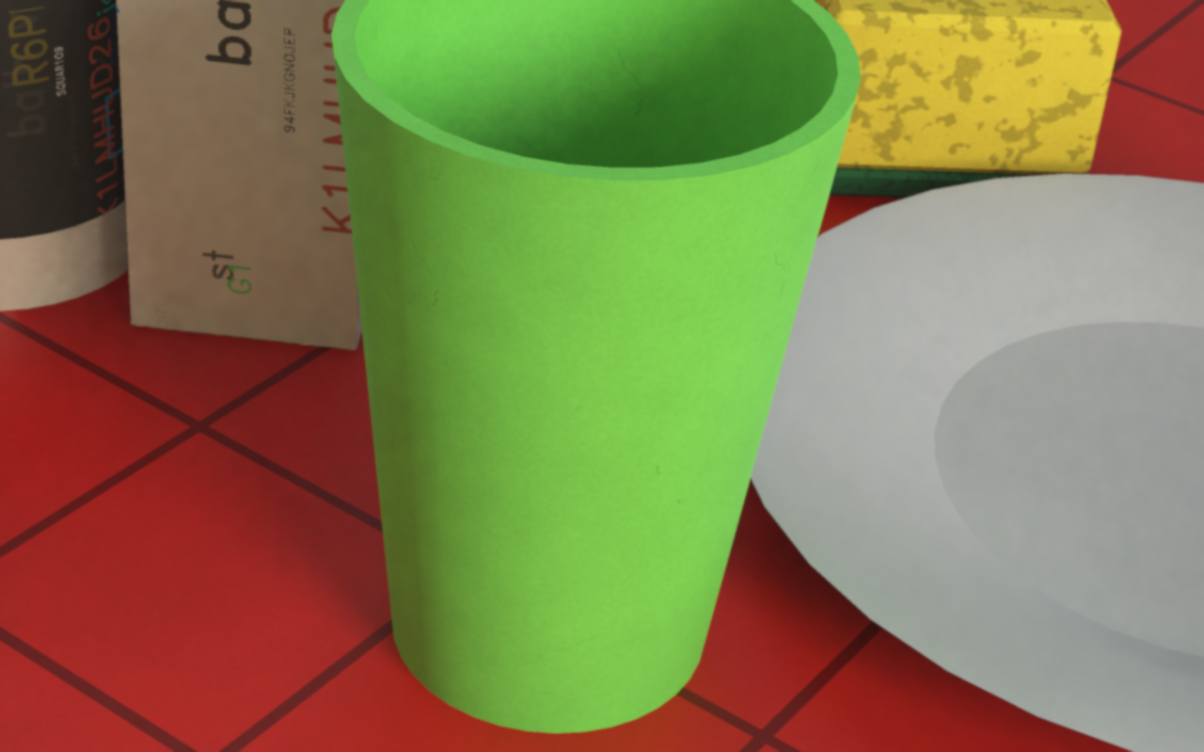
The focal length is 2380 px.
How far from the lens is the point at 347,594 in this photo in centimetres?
37.1

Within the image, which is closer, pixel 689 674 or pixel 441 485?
pixel 441 485

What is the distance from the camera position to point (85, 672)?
1.156 feet

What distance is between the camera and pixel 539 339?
300mm

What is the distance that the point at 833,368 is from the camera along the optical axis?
0.412 m

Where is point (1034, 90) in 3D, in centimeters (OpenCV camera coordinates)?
(8.5, -5.6, 46.9)

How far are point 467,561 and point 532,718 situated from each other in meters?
0.031

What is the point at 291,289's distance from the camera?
1.370ft

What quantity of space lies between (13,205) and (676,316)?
16.2 centimetres

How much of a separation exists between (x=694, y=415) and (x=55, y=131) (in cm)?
15.1

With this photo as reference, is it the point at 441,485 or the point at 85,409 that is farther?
the point at 85,409

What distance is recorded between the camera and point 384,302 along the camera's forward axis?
313mm

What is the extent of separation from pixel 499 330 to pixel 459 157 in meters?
0.026

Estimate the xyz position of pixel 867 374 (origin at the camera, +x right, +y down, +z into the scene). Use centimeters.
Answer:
(4.6, 0.0, 41.3)

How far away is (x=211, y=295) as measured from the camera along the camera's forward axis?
42.0cm

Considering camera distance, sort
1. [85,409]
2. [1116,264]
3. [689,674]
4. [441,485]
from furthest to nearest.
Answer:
[1116,264] → [85,409] → [689,674] → [441,485]

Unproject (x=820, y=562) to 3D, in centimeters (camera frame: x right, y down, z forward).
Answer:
(3.3, 2.9, 36.4)

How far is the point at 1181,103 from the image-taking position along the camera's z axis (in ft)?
1.726

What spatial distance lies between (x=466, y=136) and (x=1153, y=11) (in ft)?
0.884

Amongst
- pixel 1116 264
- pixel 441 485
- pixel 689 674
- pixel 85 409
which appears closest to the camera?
pixel 441 485

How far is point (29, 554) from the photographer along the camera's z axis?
373 mm

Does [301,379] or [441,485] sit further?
[301,379]

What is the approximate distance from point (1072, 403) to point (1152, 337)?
0.029 meters
